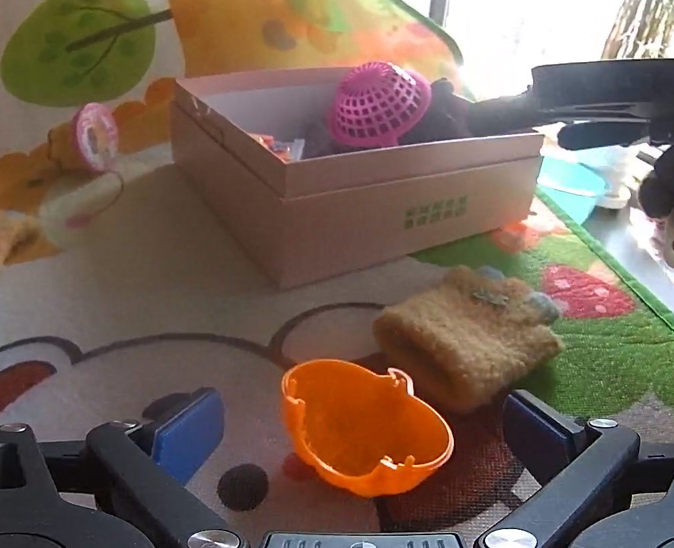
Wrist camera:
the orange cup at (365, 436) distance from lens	138 mm
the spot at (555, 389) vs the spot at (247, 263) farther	the spot at (247, 263)
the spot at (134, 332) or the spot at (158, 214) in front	the spot at (134, 332)
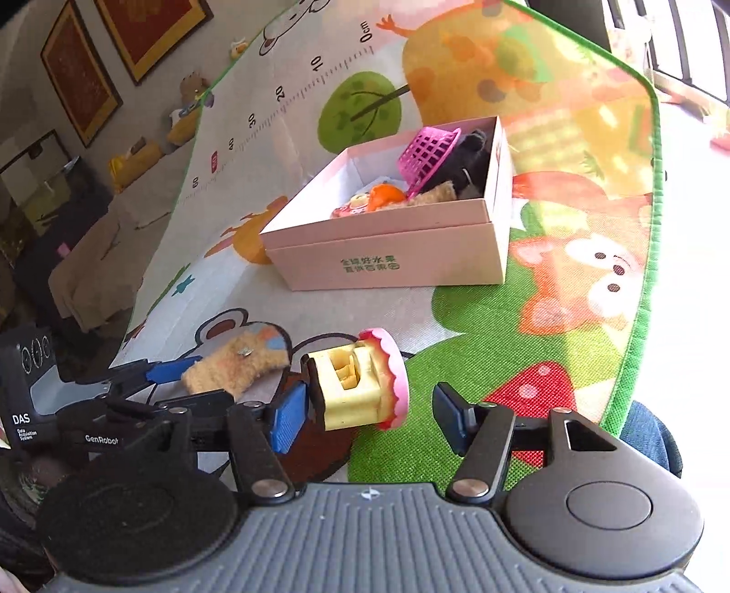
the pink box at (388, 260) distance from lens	249 mm
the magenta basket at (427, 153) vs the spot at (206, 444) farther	the magenta basket at (427, 153)
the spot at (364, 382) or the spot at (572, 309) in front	the spot at (364, 382)
